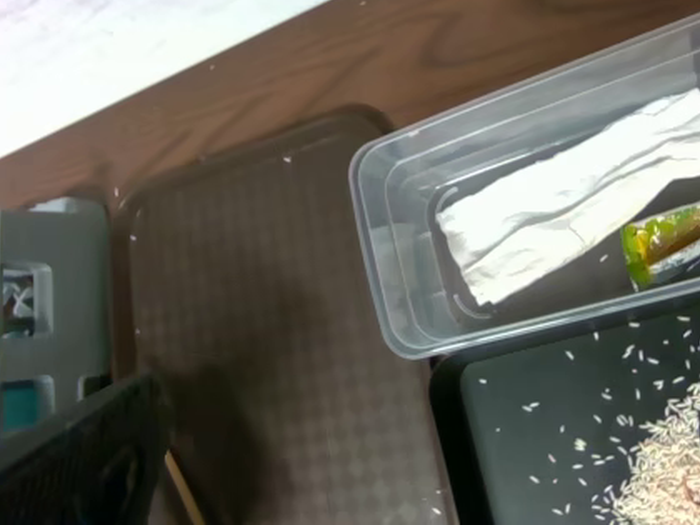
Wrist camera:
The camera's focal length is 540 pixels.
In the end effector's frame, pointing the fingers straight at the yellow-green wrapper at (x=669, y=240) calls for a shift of 149 millimeters to the right and 80 millimeters down.
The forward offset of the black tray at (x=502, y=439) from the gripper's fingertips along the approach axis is 206 millimeters.
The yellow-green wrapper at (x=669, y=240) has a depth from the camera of 338 millimeters.
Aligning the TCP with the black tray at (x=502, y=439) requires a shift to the right.
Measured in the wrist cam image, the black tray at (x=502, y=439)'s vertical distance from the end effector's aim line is 220 millimeters down.
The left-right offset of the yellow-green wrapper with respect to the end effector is 149 millimeters to the right.
